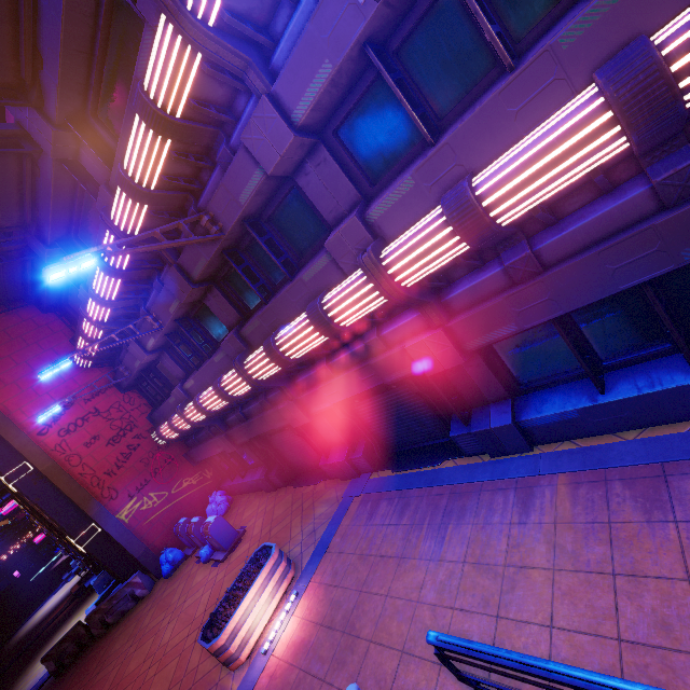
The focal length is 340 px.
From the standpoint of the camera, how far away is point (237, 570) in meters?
10.4

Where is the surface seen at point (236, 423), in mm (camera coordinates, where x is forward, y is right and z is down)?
(12789, -4017, 2898)

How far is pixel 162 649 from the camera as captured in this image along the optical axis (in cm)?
961

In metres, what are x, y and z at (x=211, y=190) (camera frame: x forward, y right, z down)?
(7.35, -2.84, -3.29)

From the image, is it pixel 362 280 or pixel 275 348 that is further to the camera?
pixel 275 348

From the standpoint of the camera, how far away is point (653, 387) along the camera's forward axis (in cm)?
511

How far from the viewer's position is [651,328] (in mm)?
5285

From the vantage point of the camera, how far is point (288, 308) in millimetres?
7789

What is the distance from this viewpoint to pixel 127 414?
51.3 ft

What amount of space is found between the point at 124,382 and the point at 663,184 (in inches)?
700

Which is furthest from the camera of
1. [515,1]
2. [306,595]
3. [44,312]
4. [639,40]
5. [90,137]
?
[44,312]

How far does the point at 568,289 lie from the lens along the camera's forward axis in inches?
192

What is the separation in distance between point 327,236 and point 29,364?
581 inches

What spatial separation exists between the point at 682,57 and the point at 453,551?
681 cm

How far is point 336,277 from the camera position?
6.68 m

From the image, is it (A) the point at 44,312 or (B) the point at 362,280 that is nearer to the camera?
(B) the point at 362,280

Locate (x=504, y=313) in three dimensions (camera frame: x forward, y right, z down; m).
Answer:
(5.51, 2.54, -0.51)

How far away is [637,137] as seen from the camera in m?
3.38

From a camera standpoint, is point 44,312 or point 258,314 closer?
point 258,314

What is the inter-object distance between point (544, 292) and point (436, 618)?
16.8 feet

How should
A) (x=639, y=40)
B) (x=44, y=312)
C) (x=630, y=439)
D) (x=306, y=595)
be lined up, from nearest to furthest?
(x=639, y=40) → (x=630, y=439) → (x=306, y=595) → (x=44, y=312)

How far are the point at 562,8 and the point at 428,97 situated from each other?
170cm

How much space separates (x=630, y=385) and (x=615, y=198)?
286 cm
